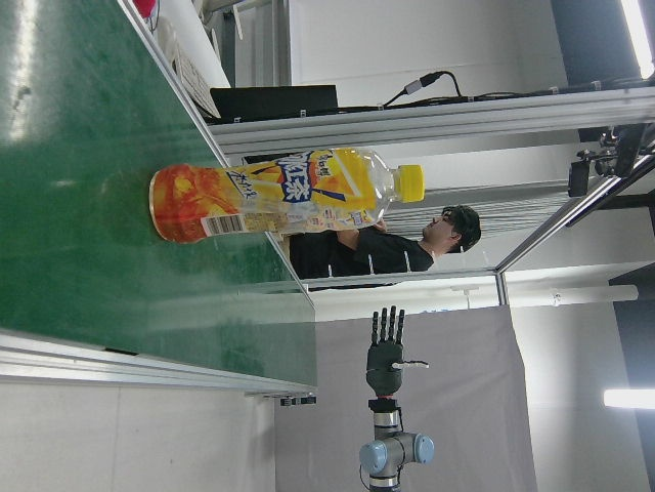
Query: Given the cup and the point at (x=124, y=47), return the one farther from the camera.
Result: Cup not found
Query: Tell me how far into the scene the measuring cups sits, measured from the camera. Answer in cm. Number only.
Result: No measuring cups in view
Query: The person closer than 460 centimeters to the lens?
Result: Yep
